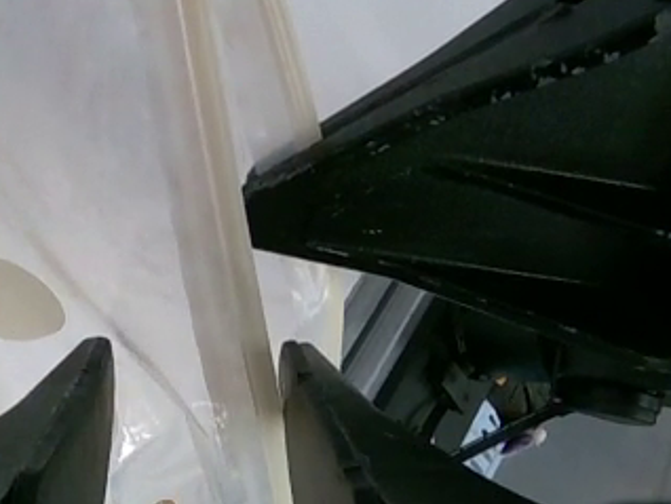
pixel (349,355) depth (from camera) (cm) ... 45.4
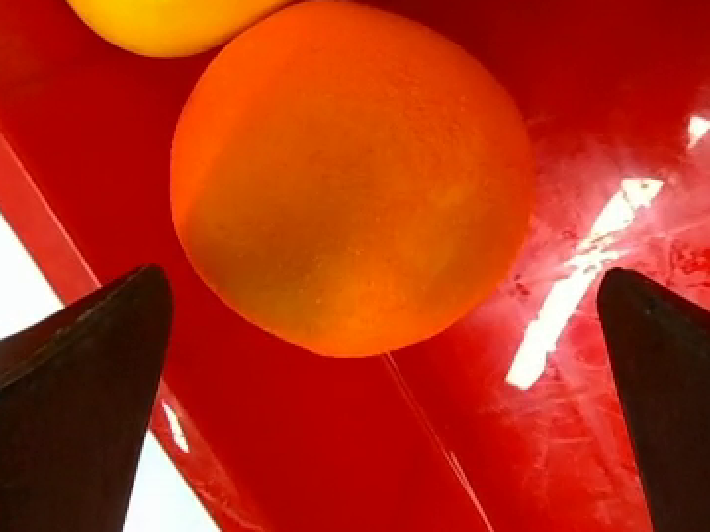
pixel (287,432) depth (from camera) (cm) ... 18.9
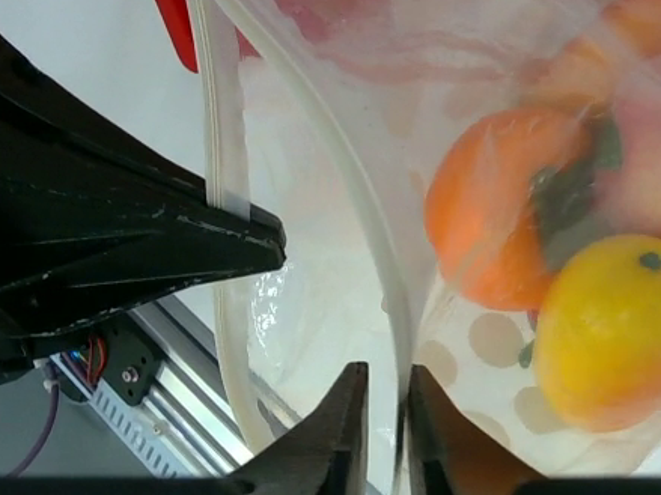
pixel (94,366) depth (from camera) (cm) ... 56.5
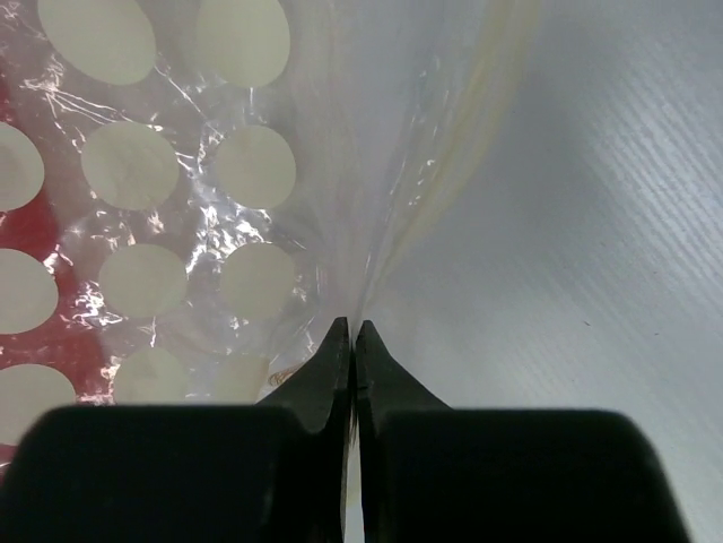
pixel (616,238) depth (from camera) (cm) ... 13.8
